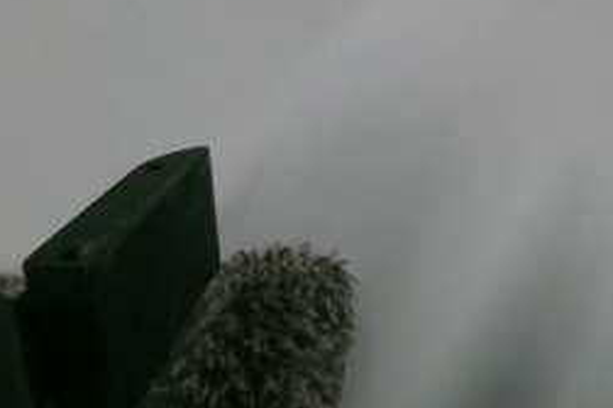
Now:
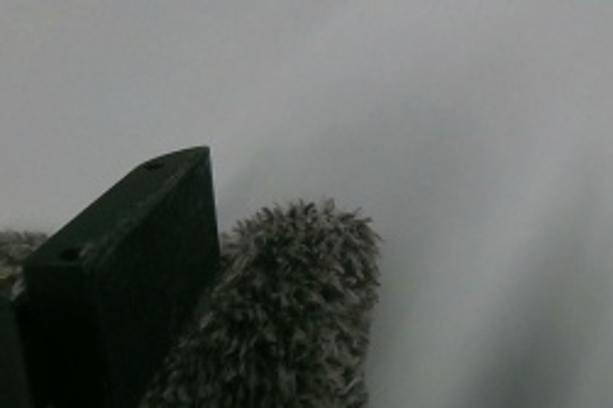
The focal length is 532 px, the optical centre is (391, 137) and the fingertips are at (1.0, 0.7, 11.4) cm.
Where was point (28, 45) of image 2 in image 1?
[9, 79]
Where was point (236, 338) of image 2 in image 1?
[208, 386]
